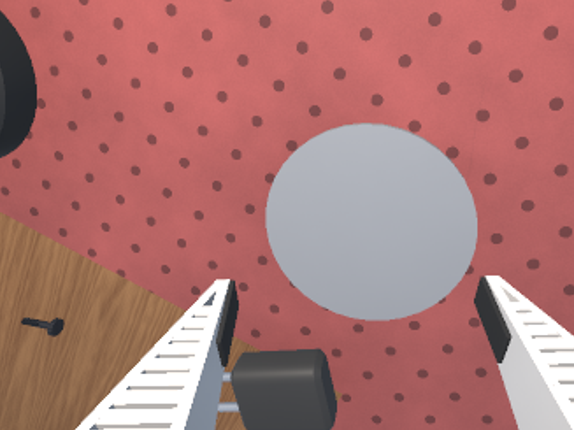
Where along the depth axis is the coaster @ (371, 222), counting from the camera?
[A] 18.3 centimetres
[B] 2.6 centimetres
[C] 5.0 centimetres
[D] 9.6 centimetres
A
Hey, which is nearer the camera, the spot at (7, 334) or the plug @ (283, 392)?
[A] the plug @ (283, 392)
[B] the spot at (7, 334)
A
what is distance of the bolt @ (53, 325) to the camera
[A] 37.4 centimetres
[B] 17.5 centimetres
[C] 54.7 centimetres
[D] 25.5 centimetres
D
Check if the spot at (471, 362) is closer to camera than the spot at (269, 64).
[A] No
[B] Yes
A
